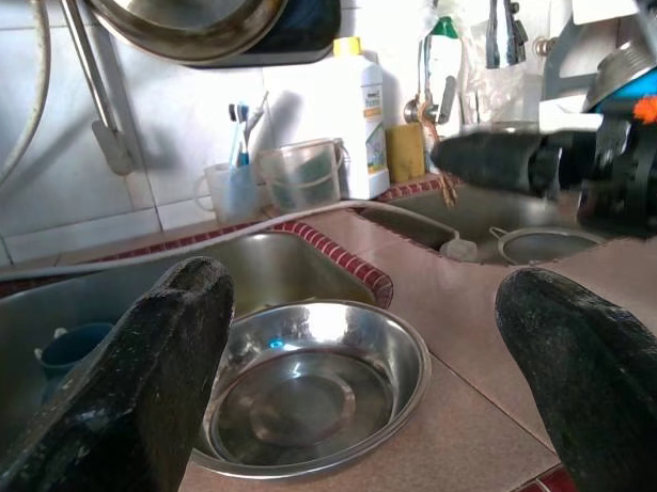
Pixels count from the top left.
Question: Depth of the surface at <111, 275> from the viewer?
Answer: Roughly 54.5 cm.

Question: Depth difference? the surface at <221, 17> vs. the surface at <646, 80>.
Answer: Estimated 35.1 cm.

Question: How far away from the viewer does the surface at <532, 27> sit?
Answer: Its depth is about 80.6 cm.

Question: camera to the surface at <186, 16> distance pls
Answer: Close to 51.9 cm.

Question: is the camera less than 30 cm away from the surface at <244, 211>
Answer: Nope

